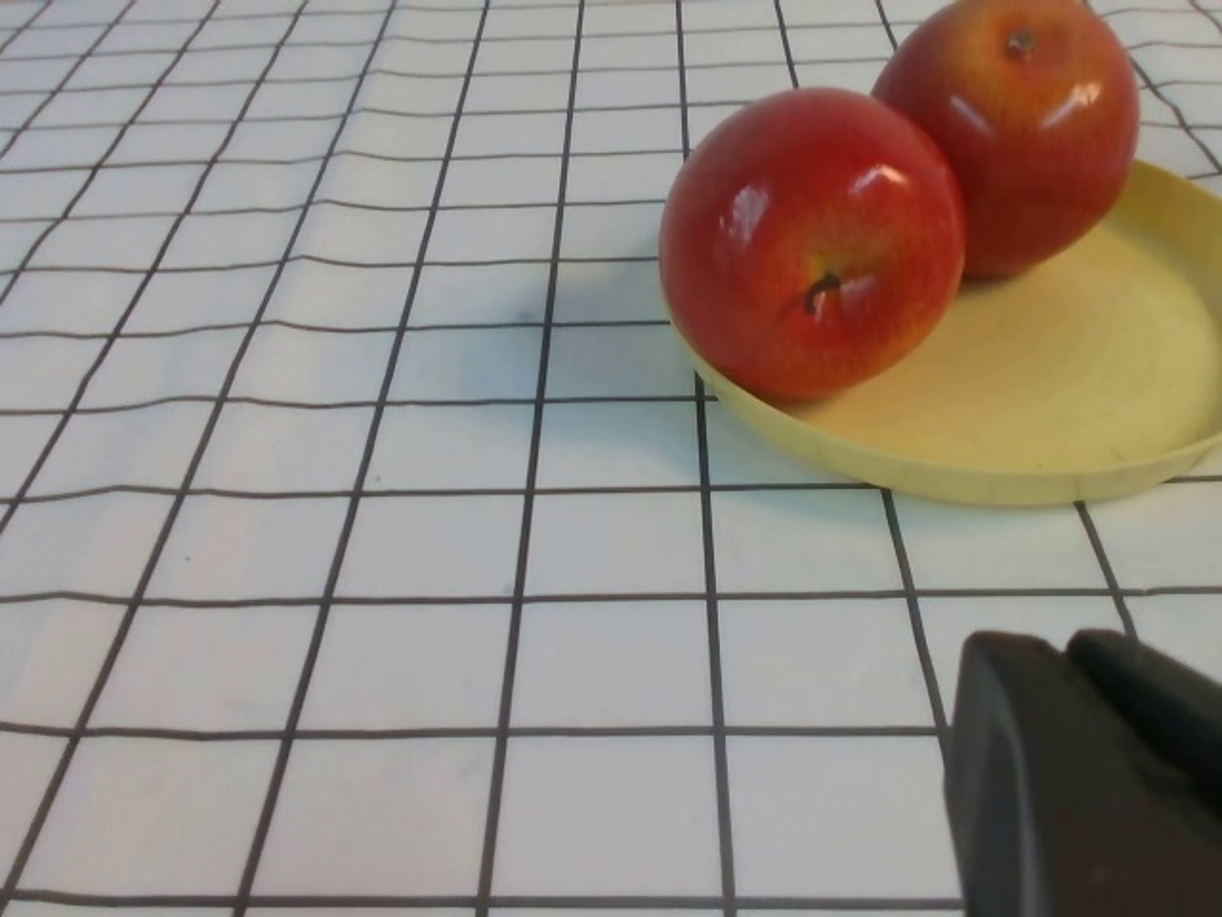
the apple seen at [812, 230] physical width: 3.2 inches.
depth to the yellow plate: 13.3 inches.
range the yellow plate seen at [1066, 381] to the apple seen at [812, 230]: 4.0 inches.
